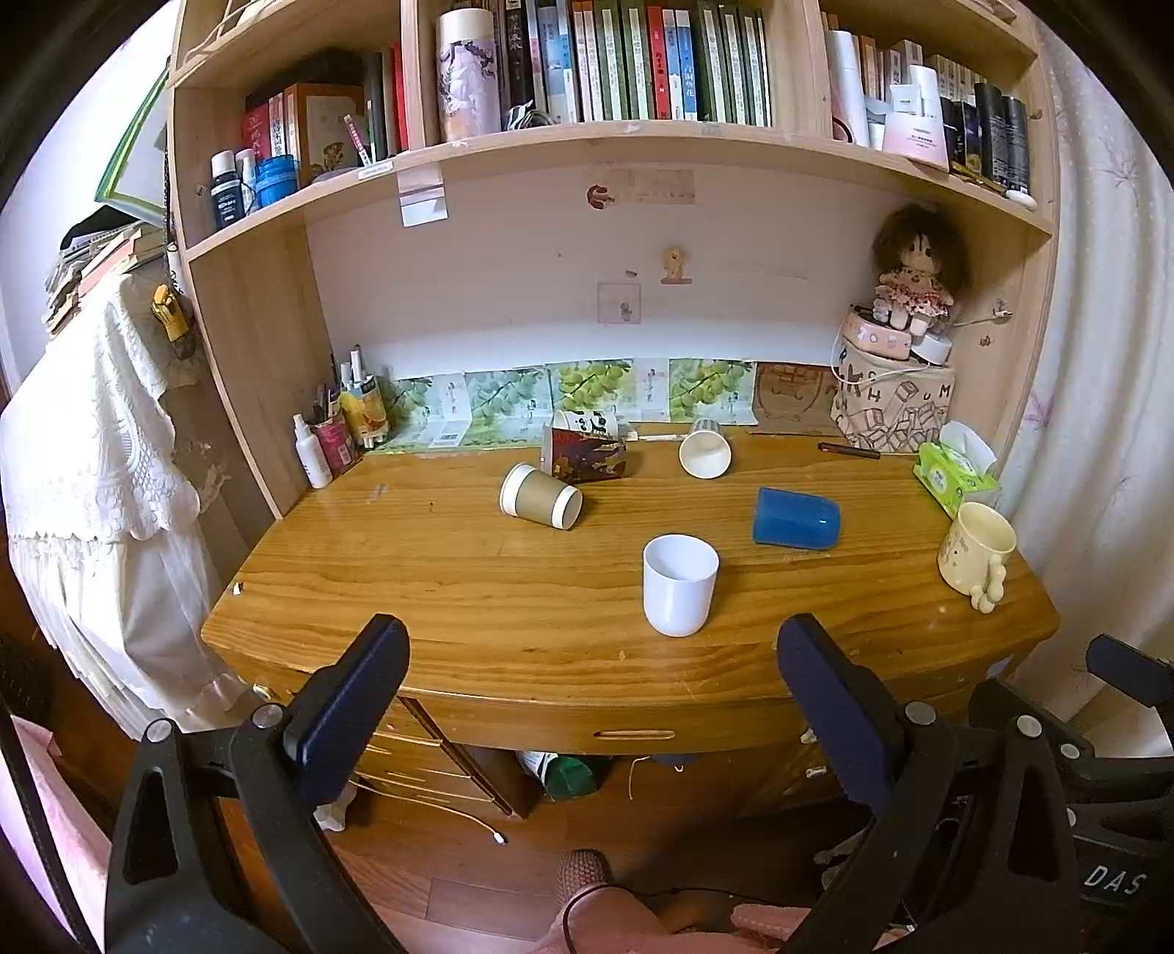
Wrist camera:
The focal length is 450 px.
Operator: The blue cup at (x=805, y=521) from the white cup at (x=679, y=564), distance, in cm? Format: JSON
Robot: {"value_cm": 17.5}
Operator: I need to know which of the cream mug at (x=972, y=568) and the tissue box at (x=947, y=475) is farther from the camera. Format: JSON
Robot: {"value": "tissue box"}
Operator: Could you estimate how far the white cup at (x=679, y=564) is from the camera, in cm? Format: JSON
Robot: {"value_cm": 41.2}
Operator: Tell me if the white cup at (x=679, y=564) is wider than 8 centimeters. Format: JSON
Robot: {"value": false}
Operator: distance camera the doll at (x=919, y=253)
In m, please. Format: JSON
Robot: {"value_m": 0.489}
